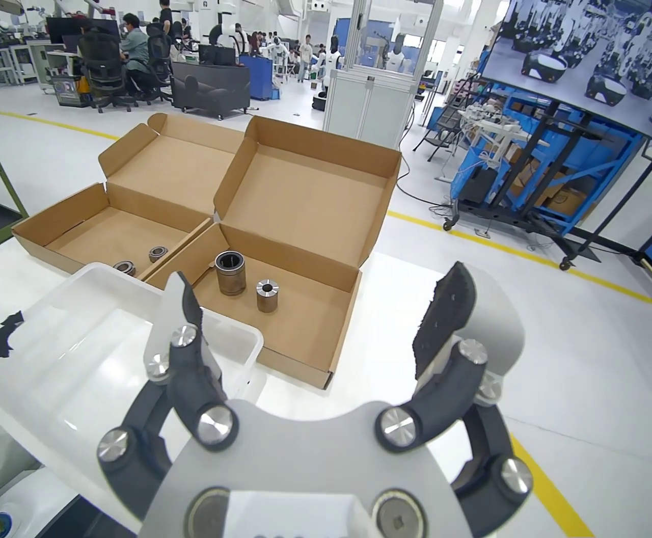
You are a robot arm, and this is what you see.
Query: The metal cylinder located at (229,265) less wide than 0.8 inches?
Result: no
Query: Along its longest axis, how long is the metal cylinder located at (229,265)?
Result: Around 3.3 inches long.
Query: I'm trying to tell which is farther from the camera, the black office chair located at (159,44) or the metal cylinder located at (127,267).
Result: That's the black office chair.
